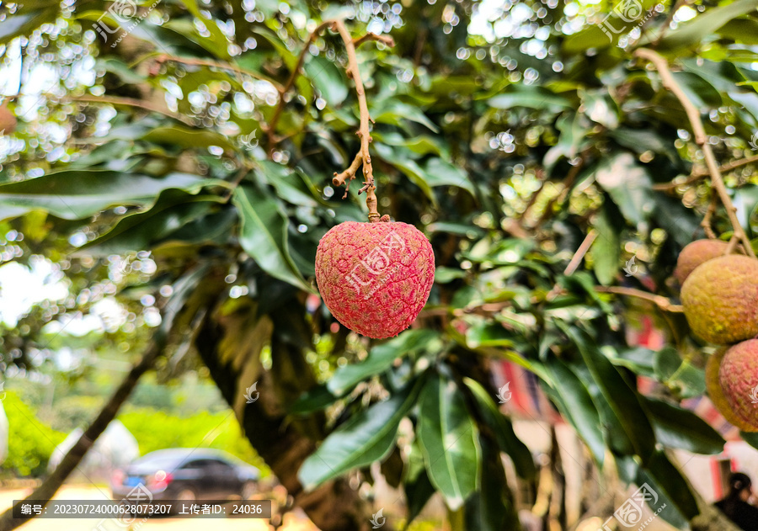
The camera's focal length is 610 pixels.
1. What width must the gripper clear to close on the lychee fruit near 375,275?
36 millimeters
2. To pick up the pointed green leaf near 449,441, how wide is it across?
28 millimeters
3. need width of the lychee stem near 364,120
3 millimeters
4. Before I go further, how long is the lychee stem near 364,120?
58 millimeters
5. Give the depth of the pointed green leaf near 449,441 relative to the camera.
307 millimeters
